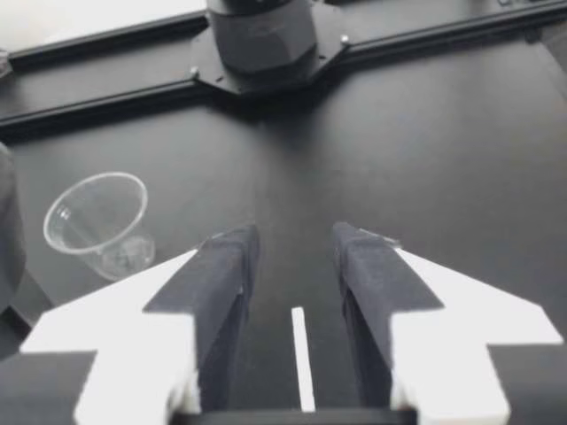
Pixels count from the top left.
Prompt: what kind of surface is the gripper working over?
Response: It's a smooth, dark tabletop.

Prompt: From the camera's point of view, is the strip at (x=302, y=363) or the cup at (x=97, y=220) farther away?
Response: The cup

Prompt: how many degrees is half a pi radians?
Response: Half a pi radians is 90 degrees.

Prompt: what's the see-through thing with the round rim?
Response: It's a clear cup with a flared rim.

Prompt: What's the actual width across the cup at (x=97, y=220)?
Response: 82 mm

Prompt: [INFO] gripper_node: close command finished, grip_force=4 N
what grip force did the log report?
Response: The log reported a grip force of 4 N.

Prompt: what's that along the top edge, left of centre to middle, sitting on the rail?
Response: a dark cylindrical mount or base

